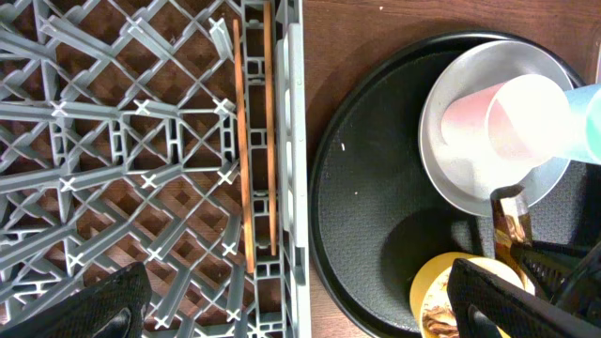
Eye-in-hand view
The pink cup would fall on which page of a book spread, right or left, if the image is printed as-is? right
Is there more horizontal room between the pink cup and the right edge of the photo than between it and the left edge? no
